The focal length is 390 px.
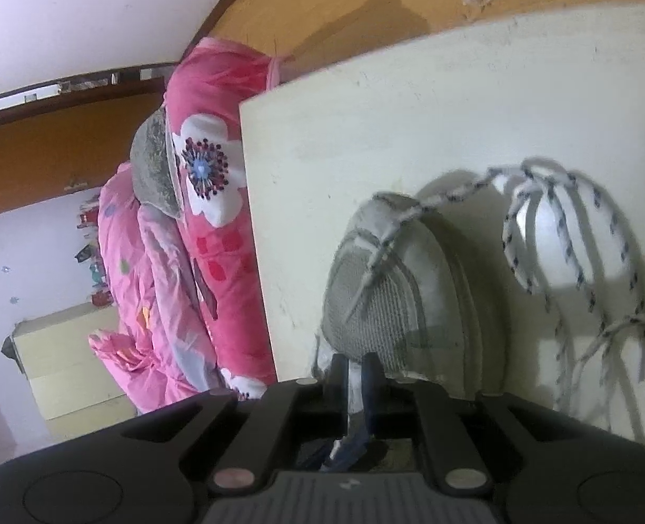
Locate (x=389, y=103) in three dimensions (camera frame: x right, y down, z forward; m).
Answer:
(0.036, -0.088, 0.204)

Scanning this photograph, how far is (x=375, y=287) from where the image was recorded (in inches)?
6.15

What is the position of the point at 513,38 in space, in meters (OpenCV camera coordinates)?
(0.077, -0.094, 0.130)

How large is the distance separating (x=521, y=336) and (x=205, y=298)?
2.925 ft

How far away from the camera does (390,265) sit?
0.153 meters

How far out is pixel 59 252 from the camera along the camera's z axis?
279.0 centimetres

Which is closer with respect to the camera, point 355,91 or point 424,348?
point 424,348

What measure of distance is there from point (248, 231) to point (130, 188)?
0.761 meters

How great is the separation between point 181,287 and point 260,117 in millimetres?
827

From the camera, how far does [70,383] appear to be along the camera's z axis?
262.9 cm

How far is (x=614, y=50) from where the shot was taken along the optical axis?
9.6cm

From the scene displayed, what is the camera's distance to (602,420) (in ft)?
0.428

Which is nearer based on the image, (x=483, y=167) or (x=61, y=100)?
(x=483, y=167)

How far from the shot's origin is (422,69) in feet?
0.581

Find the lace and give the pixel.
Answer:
[575,240]

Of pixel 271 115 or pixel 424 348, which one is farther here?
pixel 271 115

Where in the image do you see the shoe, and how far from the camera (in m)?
[395, 303], 0.151 m

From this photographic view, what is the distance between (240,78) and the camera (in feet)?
2.395

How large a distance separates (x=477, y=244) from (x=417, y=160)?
0.182 feet
